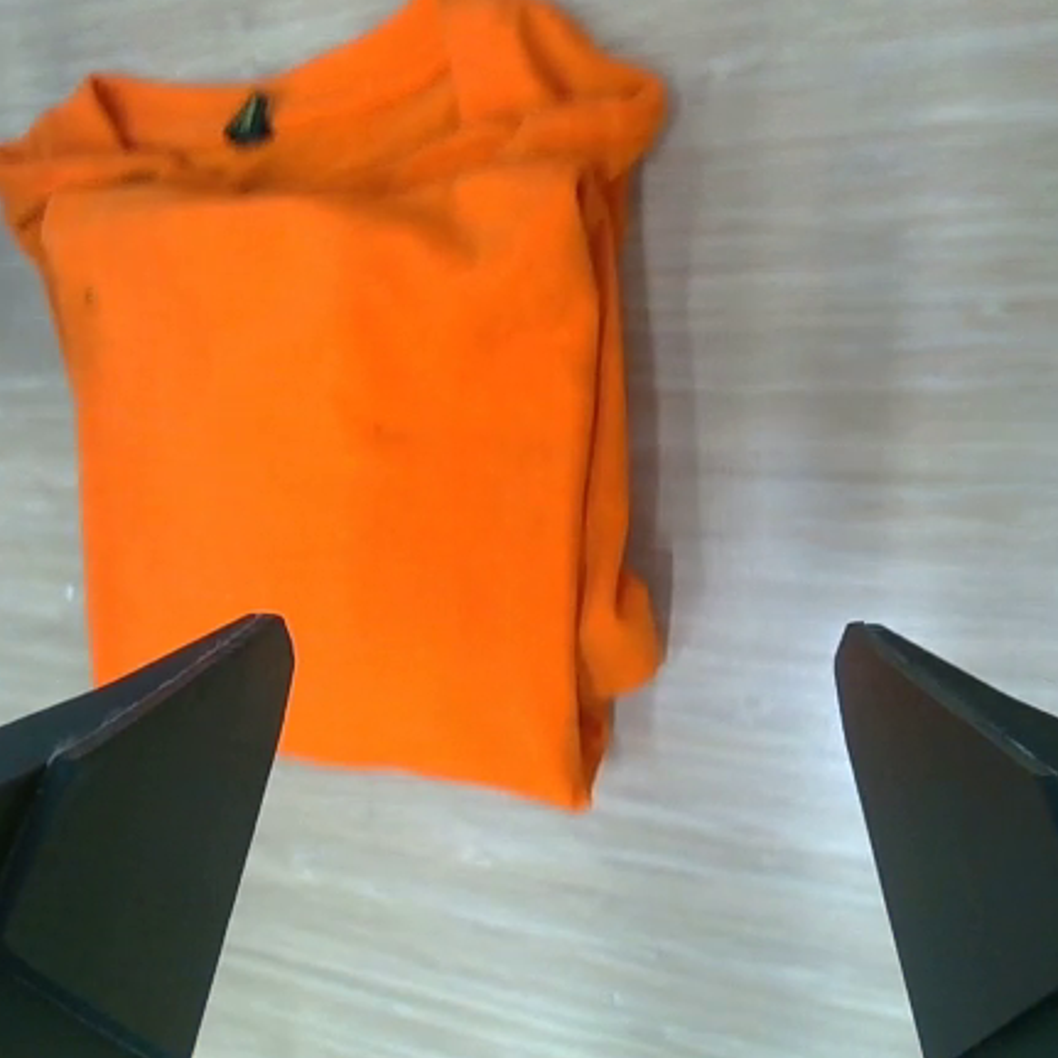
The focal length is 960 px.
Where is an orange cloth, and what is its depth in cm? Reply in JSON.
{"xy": [342, 347], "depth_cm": 28.6}
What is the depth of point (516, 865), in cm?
32.6
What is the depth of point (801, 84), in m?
0.257
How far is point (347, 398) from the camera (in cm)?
29.1
